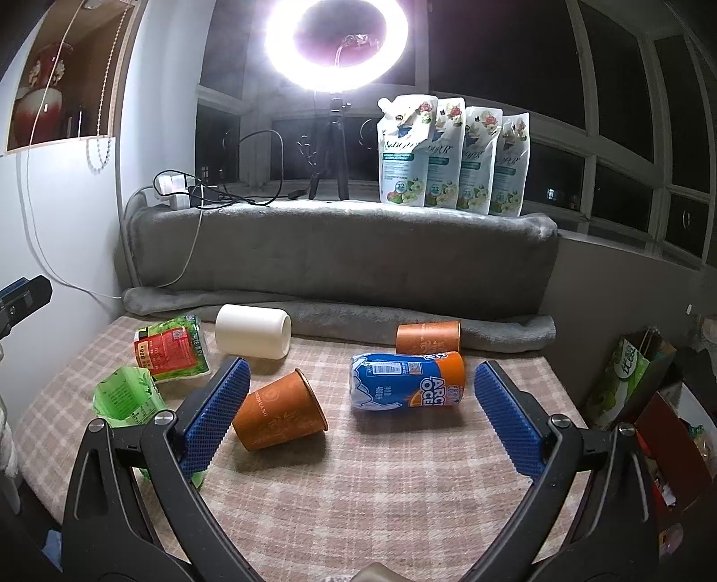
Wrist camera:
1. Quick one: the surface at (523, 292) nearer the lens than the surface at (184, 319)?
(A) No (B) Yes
A
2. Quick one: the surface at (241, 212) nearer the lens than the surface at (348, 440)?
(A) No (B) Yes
A
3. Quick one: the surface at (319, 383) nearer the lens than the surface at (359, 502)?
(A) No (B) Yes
A
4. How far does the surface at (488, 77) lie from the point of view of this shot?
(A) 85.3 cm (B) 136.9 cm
A
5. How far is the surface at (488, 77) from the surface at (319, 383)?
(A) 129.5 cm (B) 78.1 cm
A
